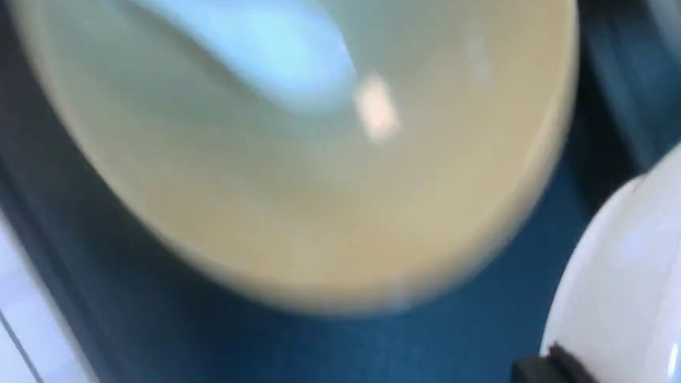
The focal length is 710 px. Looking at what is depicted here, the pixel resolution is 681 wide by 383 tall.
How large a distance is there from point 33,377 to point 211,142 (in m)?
0.139

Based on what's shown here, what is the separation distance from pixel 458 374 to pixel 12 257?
23.5 cm

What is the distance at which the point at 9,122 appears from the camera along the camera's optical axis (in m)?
0.318

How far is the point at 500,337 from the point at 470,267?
0.042m

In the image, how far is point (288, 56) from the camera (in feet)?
1.134

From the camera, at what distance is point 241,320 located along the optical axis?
350 mm

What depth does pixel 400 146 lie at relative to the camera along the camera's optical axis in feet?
1.089

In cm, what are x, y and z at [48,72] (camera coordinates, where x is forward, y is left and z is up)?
(26.4, 11.0, 4.5)

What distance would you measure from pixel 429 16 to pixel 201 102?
0.111 metres

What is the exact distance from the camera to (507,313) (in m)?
0.395

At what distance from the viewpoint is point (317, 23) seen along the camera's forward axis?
350mm

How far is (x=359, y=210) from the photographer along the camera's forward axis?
0.321 m

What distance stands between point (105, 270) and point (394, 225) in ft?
0.452

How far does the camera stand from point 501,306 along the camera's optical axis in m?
0.394

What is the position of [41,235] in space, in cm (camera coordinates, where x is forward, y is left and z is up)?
(32.2, 13.8, -2.0)

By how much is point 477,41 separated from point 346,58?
6.6 cm

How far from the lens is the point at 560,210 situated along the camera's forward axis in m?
0.404

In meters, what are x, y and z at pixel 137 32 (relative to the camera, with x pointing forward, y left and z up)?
(0.314, 0.090, 0.071)
